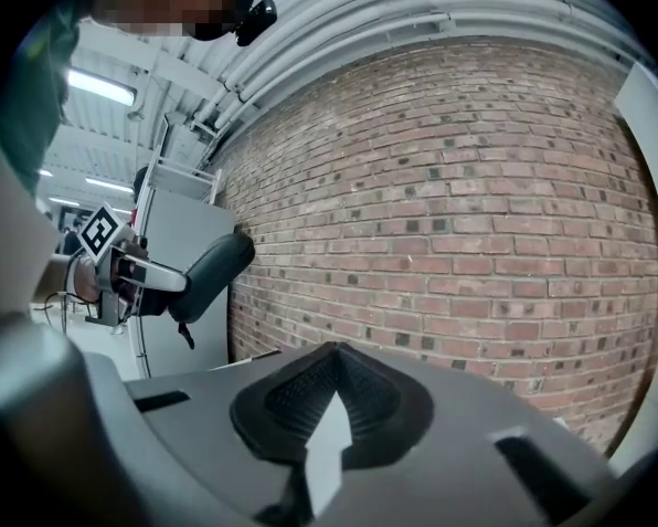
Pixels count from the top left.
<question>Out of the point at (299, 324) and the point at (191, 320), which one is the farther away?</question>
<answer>The point at (299, 324), by depth.</answer>
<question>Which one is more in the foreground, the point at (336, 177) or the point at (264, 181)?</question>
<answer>The closer one is the point at (336, 177).</answer>
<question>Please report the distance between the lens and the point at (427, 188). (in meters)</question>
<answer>Looks like 0.452 m.</answer>
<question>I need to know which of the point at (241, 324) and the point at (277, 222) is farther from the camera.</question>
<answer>Probably the point at (241, 324).</answer>
